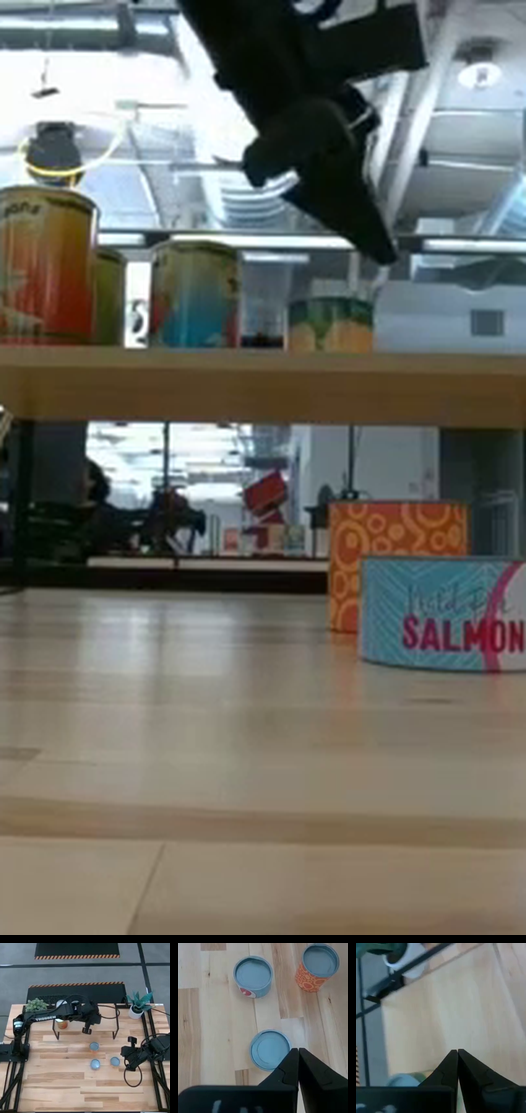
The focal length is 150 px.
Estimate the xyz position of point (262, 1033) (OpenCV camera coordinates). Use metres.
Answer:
(0.000, 0.009, 0.243)

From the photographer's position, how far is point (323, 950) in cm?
25.1

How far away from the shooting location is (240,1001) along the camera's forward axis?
28.8cm

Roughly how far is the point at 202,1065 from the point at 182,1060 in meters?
0.03

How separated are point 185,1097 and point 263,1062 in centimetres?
20.9

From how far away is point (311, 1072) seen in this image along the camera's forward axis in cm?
6.8

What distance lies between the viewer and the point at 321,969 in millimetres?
246

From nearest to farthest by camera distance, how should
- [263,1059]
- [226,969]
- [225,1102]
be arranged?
[225,1102] → [263,1059] → [226,969]

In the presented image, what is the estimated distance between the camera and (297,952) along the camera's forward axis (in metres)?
0.31

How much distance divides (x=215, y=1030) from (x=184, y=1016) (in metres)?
0.06

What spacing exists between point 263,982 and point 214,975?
0.321 ft

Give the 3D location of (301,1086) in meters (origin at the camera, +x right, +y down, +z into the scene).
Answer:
(0.023, 0.035, 0.089)

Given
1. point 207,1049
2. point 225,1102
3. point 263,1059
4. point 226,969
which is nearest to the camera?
point 225,1102

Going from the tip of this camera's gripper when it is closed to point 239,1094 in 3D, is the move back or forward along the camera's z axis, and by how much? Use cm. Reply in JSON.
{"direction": "back", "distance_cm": 7.1}

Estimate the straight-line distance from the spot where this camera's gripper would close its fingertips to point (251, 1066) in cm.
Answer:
16.9

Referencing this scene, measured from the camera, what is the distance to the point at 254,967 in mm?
271

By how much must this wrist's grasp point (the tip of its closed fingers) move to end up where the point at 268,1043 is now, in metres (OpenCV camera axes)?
(-0.016, 0.005, 0.139)

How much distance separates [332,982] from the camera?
0.972 ft

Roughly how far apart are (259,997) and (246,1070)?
0.430ft

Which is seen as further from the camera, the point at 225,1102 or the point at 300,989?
the point at 300,989

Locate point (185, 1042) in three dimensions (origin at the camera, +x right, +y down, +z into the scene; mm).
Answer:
(-127, 25, 272)

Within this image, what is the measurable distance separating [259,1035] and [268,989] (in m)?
0.09

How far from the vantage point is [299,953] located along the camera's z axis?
310 millimetres

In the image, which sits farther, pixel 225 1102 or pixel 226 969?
pixel 226 969

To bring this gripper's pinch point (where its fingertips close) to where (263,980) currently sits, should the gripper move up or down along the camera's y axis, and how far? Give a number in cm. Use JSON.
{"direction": "up", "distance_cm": 10.2}

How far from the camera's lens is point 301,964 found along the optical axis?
248mm

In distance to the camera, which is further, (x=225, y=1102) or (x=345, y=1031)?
(x=345, y=1031)
